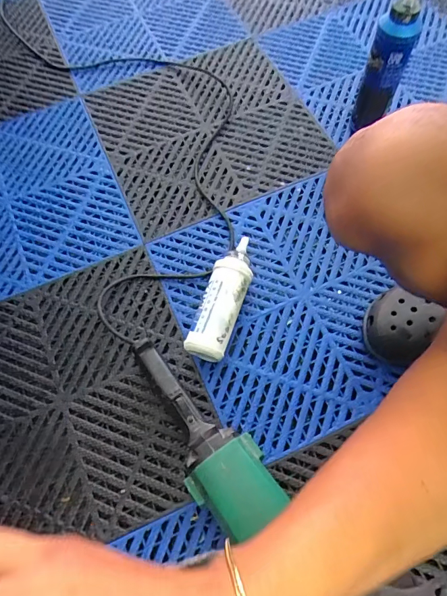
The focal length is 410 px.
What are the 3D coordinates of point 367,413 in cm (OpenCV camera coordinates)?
(20.3, 16.3, 57.9)

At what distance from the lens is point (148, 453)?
1.872ft

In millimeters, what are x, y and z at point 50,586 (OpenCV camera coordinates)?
(-66, 109, 154)

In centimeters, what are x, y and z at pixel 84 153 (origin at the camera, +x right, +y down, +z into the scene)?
(-26.7, -27.8, 79.1)

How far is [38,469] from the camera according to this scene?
0.564m

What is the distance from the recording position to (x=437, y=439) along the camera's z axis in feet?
0.816

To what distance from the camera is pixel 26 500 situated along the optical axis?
0.549 m

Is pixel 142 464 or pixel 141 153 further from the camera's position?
pixel 141 153

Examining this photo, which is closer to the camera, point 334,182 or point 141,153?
point 334,182

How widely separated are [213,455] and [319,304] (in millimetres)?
284

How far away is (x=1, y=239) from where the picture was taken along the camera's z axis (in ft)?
2.358

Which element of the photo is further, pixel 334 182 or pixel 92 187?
pixel 92 187

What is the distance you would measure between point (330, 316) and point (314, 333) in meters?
0.038

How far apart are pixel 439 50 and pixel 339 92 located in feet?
0.788

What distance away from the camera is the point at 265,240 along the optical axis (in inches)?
27.32

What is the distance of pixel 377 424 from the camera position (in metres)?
0.280

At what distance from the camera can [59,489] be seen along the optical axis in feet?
1.821

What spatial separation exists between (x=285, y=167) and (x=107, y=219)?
0.336 m

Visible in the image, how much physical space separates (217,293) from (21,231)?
1.266ft

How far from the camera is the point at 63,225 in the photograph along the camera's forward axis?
0.725 meters

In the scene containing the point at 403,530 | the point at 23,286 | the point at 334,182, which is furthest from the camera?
the point at 23,286

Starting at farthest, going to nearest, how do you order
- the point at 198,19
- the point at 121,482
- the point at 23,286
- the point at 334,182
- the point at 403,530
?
the point at 198,19 → the point at 23,286 → the point at 121,482 → the point at 334,182 → the point at 403,530

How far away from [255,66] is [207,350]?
642 millimetres
